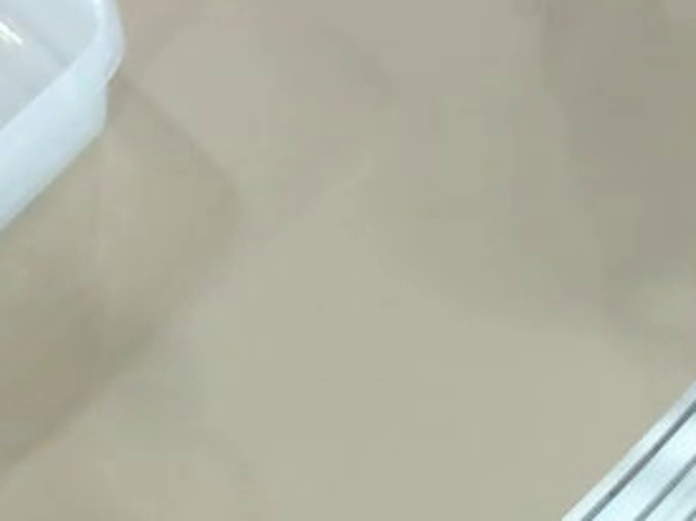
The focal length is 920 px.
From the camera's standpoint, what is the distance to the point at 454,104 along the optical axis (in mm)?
573

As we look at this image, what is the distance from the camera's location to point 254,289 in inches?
20.59

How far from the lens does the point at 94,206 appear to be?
526 millimetres

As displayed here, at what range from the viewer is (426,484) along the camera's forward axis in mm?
503

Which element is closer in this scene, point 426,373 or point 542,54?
point 426,373

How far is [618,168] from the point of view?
1.889 ft

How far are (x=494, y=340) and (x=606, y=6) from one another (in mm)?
256

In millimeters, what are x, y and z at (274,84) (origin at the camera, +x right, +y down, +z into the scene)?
(-43, -110, 563)

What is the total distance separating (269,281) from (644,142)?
0.867 ft

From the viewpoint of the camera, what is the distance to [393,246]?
541mm

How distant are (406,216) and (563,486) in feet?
0.600

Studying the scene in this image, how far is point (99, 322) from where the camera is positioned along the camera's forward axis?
19.95 inches

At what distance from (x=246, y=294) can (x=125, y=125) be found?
0.130 m

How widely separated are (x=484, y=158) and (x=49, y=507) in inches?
13.05

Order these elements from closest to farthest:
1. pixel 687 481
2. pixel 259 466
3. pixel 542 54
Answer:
pixel 259 466, pixel 542 54, pixel 687 481

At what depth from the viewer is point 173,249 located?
1.719ft

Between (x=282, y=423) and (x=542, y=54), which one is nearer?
(x=282, y=423)

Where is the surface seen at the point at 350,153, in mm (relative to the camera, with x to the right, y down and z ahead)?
(2, -65, 555)

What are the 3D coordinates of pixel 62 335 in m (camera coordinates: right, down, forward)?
(-0.162, 0.041, 0.501)

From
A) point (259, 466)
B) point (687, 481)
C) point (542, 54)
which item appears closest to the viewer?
point (259, 466)

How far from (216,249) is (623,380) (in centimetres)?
25.5

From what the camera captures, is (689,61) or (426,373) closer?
(426,373)

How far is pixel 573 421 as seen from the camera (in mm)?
524
